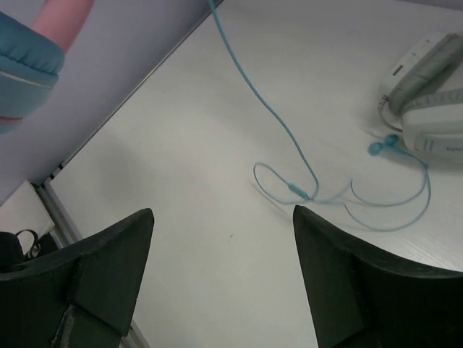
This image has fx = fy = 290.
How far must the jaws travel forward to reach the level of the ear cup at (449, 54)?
The gripper's remaining advance to be level with the ear cup at (449, 54) is 23.6 cm.
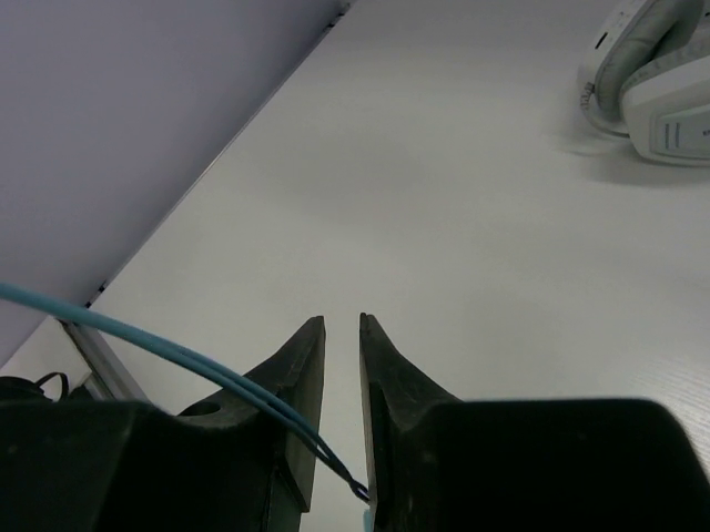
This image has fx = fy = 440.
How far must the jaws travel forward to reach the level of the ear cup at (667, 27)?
The gripper's remaining advance to be level with the ear cup at (667, 27) is 28.0 cm.
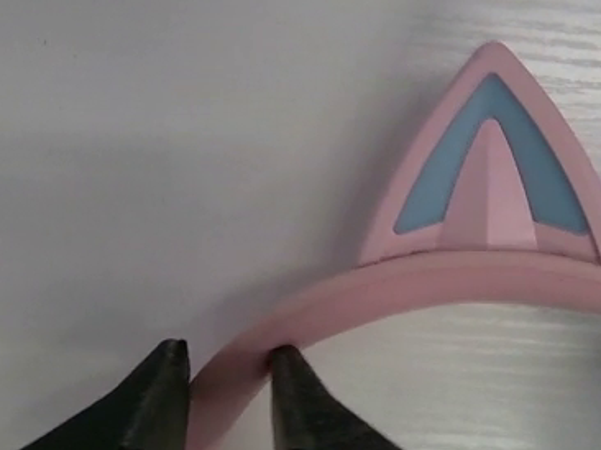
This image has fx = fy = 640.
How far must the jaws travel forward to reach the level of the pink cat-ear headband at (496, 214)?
The gripper's remaining advance to be level with the pink cat-ear headband at (496, 214) is 0.7 cm.
